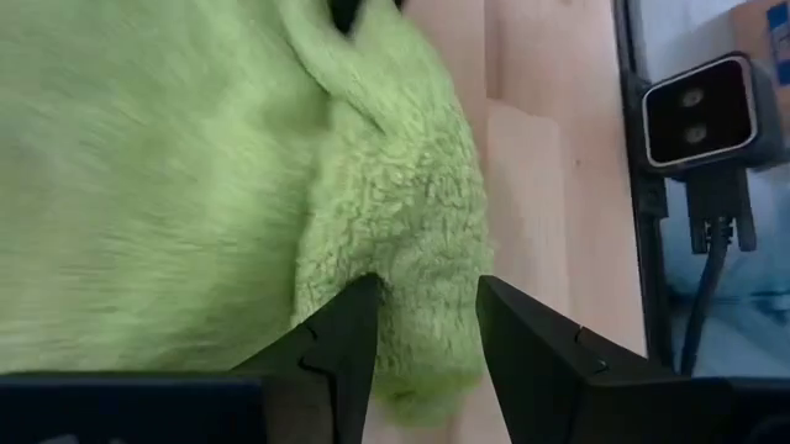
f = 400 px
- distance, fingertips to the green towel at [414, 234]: 19 mm
